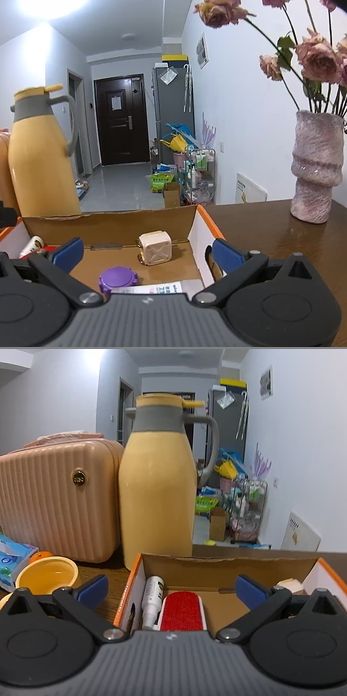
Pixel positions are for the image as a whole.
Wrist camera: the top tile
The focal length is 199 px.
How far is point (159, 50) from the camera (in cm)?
357.3
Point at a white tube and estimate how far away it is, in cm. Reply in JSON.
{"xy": [161, 288], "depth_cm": 16.1}
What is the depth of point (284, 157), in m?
0.749
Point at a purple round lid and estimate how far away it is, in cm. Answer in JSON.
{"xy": [118, 279], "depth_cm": 24.3}
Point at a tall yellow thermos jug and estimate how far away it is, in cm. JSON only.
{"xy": [40, 159], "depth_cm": 33.5}
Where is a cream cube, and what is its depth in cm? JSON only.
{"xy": [155, 251], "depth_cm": 28.5}
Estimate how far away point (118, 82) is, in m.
4.083
